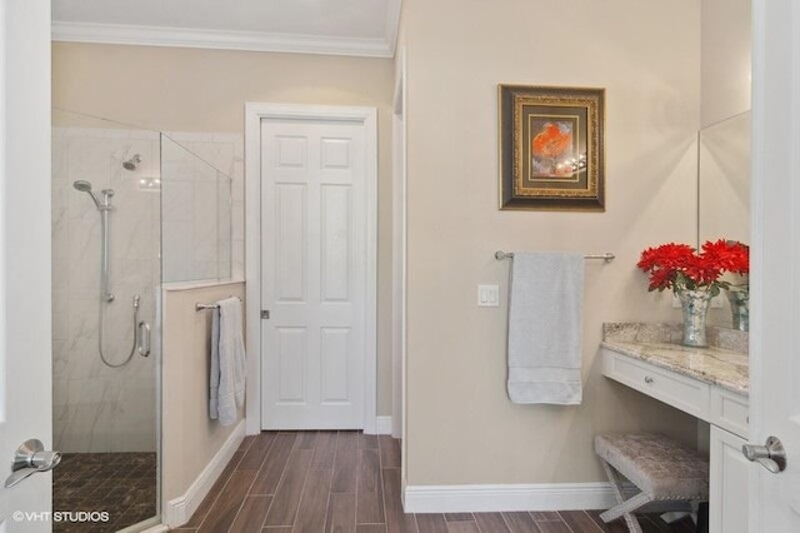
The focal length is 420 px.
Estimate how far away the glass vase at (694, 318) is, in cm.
202.0
